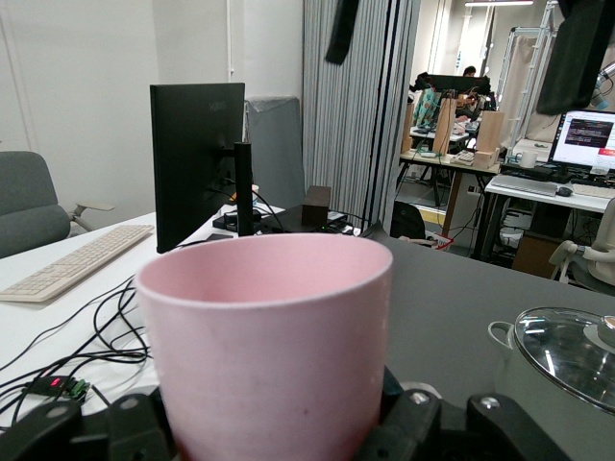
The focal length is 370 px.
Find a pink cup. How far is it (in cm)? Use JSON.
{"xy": [267, 324], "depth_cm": 7.9}
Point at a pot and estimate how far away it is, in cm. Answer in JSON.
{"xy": [555, 369], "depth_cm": 50.3}
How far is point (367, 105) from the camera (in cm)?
230.0
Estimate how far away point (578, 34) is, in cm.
22.1
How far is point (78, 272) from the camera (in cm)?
90.9
